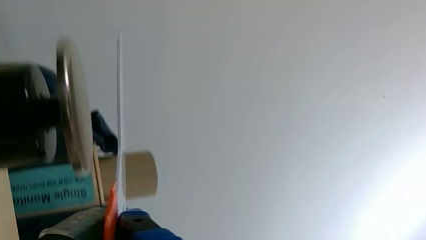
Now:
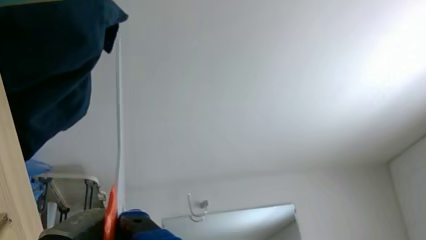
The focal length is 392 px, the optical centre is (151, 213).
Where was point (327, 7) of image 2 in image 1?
[306, 192]
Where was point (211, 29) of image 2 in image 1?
[207, 214]
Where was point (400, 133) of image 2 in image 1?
out of view
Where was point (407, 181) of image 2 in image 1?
out of view
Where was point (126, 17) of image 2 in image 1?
hidden
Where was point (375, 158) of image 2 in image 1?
out of view
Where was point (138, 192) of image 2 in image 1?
out of view
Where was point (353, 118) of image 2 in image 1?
out of view
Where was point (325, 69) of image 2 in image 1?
out of view
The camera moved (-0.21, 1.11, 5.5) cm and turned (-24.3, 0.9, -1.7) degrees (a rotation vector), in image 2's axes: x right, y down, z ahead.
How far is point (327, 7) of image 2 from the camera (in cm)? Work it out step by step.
Same point in image 1: (306, 192)
Lens distortion: small
With the camera's turn undone = (306, 192) rotated by (24.3, -0.9, 1.7) degrees = (320, 16)
Parallax in y = 16 - 7 = 9 px, too small to triangulate
Estimated depth ≈ 115.3 cm
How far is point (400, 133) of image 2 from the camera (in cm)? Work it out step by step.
Same point in image 1: out of view, so can't triangulate
Estimated depth ≈ 195.8 cm
